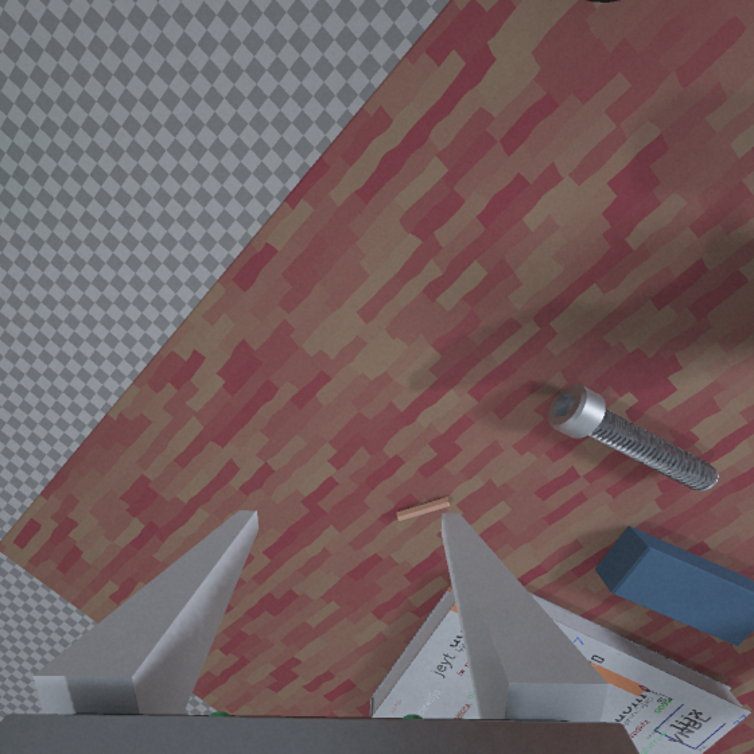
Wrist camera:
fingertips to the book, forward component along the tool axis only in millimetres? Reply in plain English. Approximately 85 mm.
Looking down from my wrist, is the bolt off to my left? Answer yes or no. no
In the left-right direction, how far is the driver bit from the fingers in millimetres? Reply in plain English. Probably 44 mm right.
